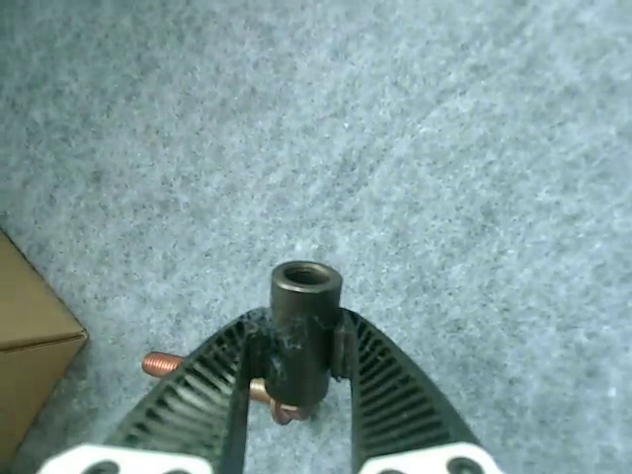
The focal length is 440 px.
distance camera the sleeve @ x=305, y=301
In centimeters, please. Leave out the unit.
10.7
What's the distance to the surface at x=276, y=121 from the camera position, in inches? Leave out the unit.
6.8
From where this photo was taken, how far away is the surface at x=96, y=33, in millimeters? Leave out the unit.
207
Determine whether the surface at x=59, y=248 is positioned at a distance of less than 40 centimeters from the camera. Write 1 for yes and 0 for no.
1
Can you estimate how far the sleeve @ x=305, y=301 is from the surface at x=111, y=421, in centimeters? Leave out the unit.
14.0
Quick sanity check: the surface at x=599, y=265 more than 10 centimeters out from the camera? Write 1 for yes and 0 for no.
1
